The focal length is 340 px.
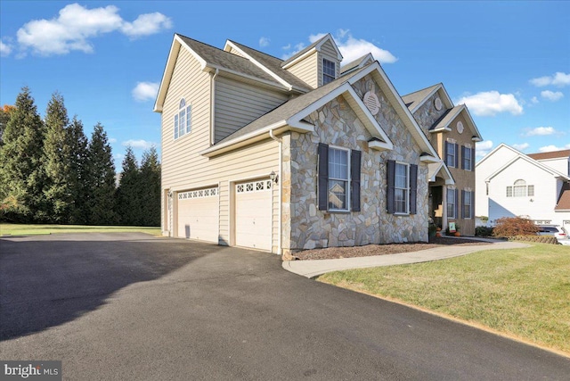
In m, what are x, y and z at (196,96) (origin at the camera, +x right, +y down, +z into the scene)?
(-3.80, -4.01, 14.70)

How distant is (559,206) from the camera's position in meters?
27.9

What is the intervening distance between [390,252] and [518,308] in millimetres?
5330

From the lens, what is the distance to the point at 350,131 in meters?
11.4

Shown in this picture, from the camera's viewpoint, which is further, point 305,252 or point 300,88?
point 300,88

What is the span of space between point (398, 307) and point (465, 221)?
1912cm

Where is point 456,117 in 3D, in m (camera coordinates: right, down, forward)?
(10.98, -4.68, 21.92)

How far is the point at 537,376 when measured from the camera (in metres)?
3.31

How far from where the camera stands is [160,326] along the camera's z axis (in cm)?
426

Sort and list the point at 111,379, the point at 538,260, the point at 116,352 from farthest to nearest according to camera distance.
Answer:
the point at 538,260 > the point at 116,352 > the point at 111,379

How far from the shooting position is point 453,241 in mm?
15211

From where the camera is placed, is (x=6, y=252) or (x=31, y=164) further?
(x=31, y=164)

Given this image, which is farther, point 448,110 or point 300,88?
point 448,110

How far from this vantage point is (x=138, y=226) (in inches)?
1126

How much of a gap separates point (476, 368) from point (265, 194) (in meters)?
7.93

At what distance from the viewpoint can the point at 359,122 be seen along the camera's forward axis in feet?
38.3

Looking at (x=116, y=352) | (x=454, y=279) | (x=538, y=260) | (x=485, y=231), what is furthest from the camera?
(x=485, y=231)

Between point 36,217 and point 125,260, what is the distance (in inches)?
891

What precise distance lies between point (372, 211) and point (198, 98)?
338 inches

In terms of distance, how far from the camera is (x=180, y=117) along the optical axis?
54.5ft

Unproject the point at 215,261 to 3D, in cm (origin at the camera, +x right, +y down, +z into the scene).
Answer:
(-179, 183, 877)

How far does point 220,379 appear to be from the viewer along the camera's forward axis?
9.93 feet

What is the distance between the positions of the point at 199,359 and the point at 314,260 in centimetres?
562
